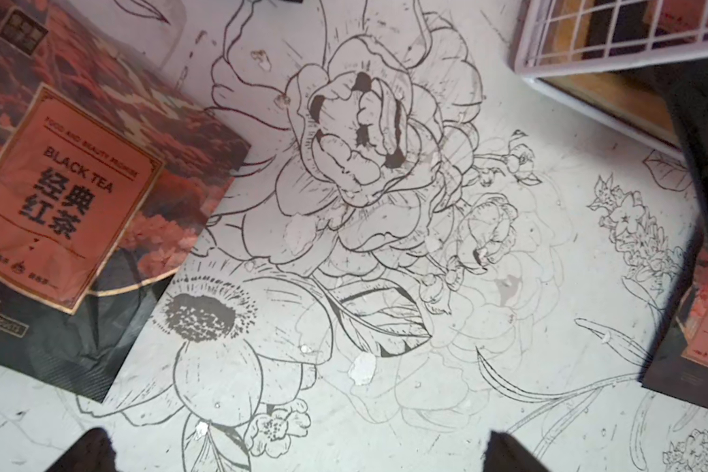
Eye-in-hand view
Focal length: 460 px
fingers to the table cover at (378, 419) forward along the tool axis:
61 mm
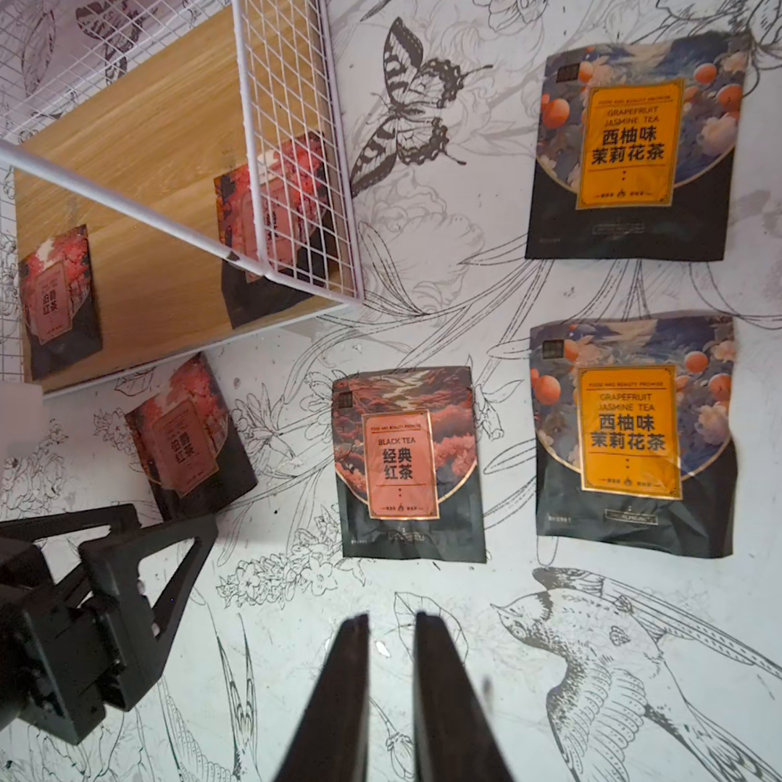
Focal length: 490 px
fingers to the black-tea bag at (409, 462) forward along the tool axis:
140 mm
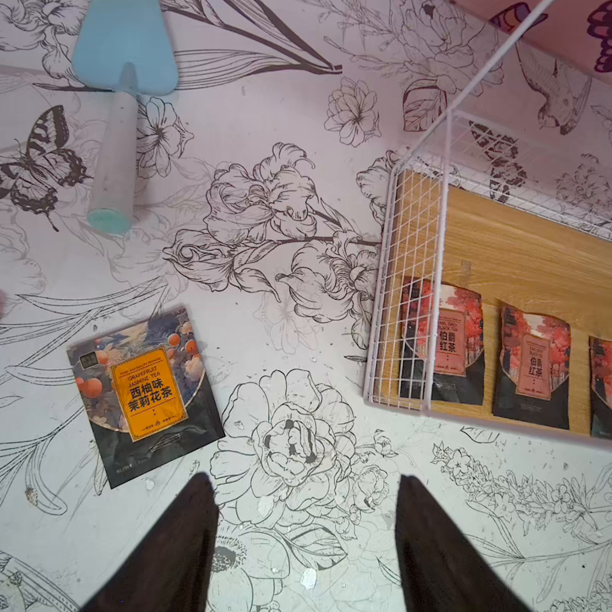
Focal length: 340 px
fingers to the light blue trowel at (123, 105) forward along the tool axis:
217 mm
